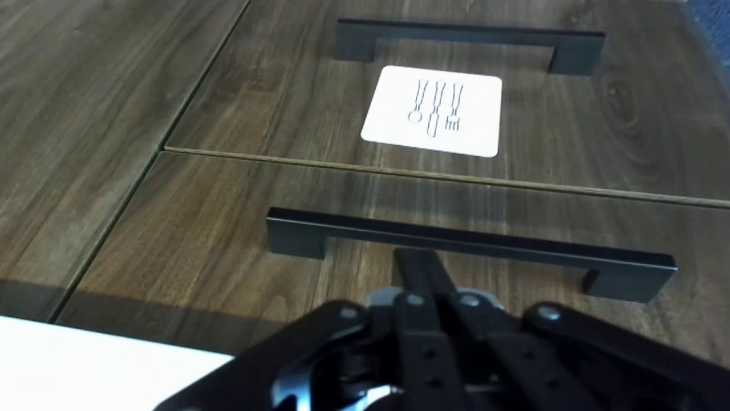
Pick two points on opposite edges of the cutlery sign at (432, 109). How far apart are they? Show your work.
Actual size ≈ 10.3 cm
Edge pixels: (371, 101), (500, 118)
Apparent size = √((500 − 371)² + (118 − 101)²) = 130 px
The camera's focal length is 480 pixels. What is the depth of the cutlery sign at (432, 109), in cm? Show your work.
Depth = focal length × actual size ÷ apparent size = 480 × 10.3 ÷ 130 = 38.0 cm
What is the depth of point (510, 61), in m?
0.42
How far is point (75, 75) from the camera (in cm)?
44.4
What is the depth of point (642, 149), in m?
0.34
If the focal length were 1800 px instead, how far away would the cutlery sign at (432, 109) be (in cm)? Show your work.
Depth = focal length × actual size ÷ apparent size = 1800 × 10.3 ÷ 130 = 142.6 cm
